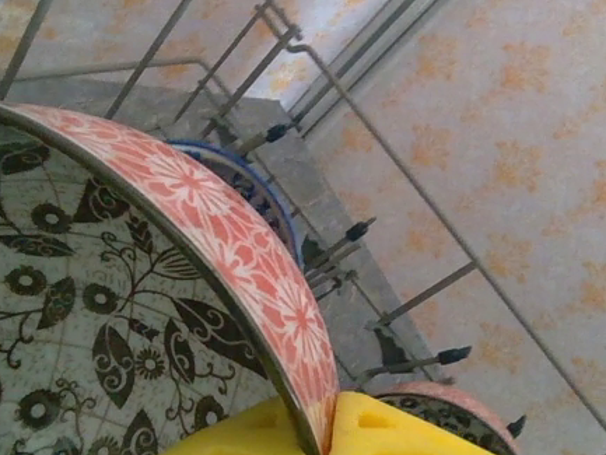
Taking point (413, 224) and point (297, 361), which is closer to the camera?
point (297, 361)

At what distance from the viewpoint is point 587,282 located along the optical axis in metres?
0.499

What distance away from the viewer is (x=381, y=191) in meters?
0.628

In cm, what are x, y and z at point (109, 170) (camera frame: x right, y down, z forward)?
(-2.4, -0.7, 6.9)

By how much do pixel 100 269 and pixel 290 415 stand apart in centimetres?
7.2

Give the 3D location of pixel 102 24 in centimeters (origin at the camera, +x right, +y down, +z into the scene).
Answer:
(-15.0, -15.2, 41.2)

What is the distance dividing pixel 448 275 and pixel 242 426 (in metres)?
0.534

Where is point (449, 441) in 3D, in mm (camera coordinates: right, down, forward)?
(20, 29, 73)

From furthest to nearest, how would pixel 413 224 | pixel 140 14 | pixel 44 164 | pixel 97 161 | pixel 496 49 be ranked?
pixel 413 224 → pixel 496 49 → pixel 140 14 → pixel 44 164 → pixel 97 161

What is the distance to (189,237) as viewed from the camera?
68 mm

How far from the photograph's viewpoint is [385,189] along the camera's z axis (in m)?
0.624

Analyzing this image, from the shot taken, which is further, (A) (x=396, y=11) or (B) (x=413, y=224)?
(B) (x=413, y=224)

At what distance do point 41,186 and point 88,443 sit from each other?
0.205 ft

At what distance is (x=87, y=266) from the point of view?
0.414ft

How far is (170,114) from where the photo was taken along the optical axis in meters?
0.488

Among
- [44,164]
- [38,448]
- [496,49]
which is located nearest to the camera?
[44,164]

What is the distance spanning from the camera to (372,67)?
603mm

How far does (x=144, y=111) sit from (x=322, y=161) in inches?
10.23

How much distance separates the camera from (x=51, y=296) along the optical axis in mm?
131

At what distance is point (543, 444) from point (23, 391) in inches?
21.29

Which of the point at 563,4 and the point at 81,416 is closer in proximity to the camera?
the point at 81,416

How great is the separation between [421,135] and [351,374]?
27.6 cm

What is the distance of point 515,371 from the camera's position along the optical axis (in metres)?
0.551
